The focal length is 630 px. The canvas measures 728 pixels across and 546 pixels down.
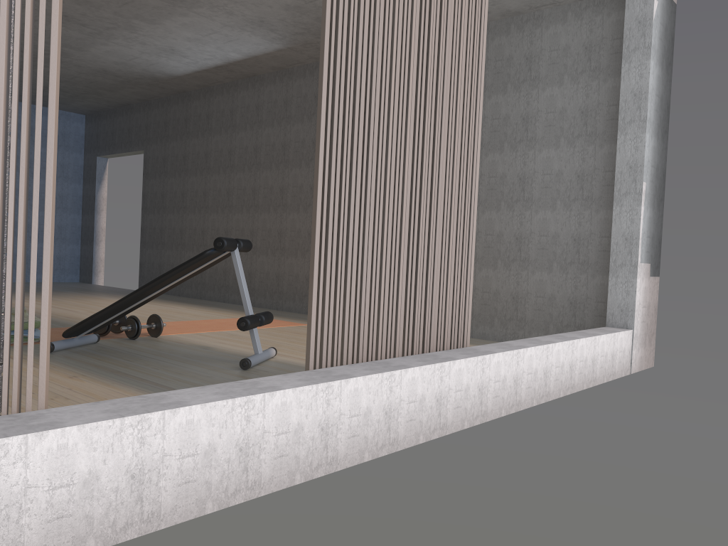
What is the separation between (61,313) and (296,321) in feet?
7.13

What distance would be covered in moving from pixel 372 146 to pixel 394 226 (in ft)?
1.13

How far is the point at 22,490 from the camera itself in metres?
1.36

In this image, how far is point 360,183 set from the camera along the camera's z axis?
245cm

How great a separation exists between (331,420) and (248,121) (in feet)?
20.2

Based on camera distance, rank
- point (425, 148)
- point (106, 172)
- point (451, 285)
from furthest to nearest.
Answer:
point (106, 172) → point (451, 285) → point (425, 148)

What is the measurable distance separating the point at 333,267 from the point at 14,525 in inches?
51.9

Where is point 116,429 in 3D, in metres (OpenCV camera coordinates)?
(-0.60, 0.38, 1.52)

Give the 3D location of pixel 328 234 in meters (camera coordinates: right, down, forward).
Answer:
(-0.13, -0.14, 2.34)

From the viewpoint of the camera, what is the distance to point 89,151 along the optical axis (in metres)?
10.3

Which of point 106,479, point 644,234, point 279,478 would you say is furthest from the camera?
point 644,234

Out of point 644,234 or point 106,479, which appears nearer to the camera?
point 106,479

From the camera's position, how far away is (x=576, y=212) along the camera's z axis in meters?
4.96

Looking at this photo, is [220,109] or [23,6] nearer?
[23,6]

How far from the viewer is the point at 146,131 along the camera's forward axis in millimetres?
9155

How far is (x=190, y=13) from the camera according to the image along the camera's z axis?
5.65m

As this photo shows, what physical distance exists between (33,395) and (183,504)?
1.45 metres

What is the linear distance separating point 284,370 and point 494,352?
1286 millimetres

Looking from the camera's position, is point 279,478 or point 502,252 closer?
point 279,478

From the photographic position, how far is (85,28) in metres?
6.16

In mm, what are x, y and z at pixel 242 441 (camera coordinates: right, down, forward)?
(-349, 484, 1816)

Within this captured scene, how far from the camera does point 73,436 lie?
144cm

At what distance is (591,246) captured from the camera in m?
4.88
